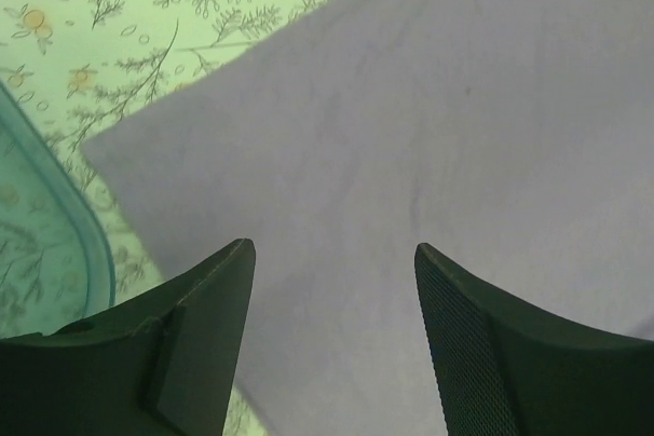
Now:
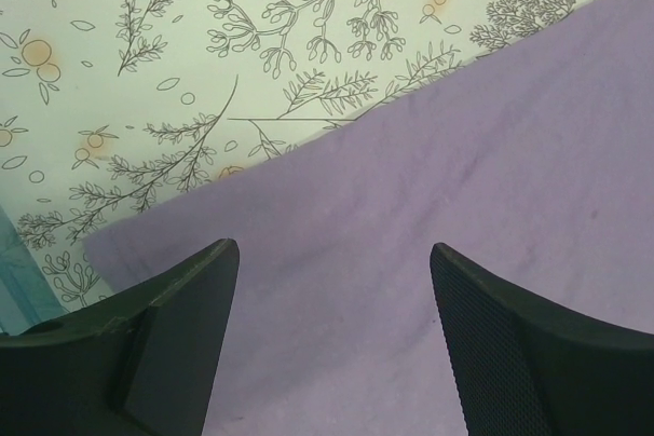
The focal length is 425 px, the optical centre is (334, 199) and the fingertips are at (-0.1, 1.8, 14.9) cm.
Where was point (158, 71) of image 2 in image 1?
[120, 22]
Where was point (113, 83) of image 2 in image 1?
[90, 34]
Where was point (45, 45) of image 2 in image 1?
[39, 13]
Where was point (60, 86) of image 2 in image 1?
[53, 40]
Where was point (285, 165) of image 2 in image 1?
[220, 78]
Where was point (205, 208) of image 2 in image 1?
[166, 115]
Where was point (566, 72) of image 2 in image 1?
out of view
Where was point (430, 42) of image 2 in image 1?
out of view
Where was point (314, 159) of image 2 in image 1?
[241, 71]
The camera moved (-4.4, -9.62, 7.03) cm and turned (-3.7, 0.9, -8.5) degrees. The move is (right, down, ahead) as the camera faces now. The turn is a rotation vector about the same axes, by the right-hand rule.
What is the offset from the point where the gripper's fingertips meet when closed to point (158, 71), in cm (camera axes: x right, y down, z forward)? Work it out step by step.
In image 1: (120, 22)
Lens distortion: small
Corrected for the turn = (120, 22) rotated by (3.7, -0.9, 8.5) degrees = (136, -44)
Parallax in y = -44 − 71 = -115 px
Pixels from centre = -44 − 199 = -243 px
Depth = (focal length × move down − pixels from centre × move ahead) / parallax = (425 × (-9.62) − (-243) × 7.03) / (-115) = (-4088.5 − (-1708.29)) / (-115) = -2380.21 / (-115) = 20.7 cm
Right of the camera = (x − centre x) × depth / focal length = (158 − 334) × 20.7 / 425 = -8.6 cm
Down from the camera = (y − centre y) × depth / focal length = (71 − 199) × 20.7 / 425 = -6.2 cm
From the fingertips = (right, down, depth) − fingertips = (-8.6, -6.2, 20.7) − (-0.1, 1.8, 14.9) = (-8.5, -8.0, 5.8) cm
Would closing now pinch that exact spot? no
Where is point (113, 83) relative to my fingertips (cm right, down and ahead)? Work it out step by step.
In image 1: (90, 34)
Lens distortion: small
Corrected for the turn = (90, 34) rotated by (3.7, -0.9, 8.5) degrees = (104, -37)
Parallax in y = -37 − 83 = -120 px
Pixels from centre = -37 − 199 = -236 px
Depth = (focal length × move down − pixels from centre × move ahead) / parallax = (425 × (-9.62) − (-236) × 7.03) / (-120) = (-4088.5 − (-1659.08)) / (-120) = -2429.42 / (-120) = 20.2 cm
Right of the camera = (x − centre x) × depth / focal length = (113 − 334) × 20.2 / 425 = -10.5 cm
Down from the camera = (y − centre y) × depth / focal length = (83 − 199) × 20.2 / 425 = -5.5 cm
From the fingertips = (right, down, depth) − fingertips = (-10.5, -5.5, 20.2) − (-0.1, 1.8, 14.9) = (-10.4, -7.3, 5.3) cm
Would closing now pinch that exact spot? no
